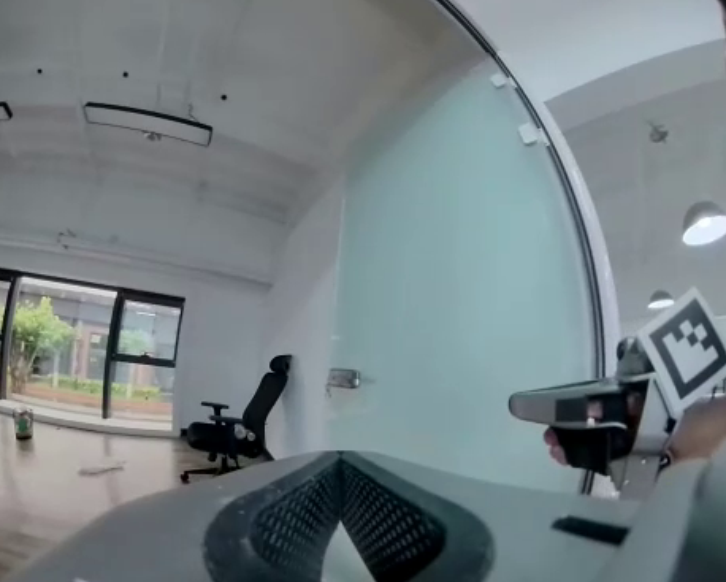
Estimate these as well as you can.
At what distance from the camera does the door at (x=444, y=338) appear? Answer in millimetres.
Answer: 681 mm
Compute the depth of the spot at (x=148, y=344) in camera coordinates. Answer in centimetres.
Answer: 230.1 cm
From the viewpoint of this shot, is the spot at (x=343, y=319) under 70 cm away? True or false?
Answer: false
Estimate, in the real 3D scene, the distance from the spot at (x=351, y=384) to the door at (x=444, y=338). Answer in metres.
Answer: 0.398 m
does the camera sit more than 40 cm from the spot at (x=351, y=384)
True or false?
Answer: true
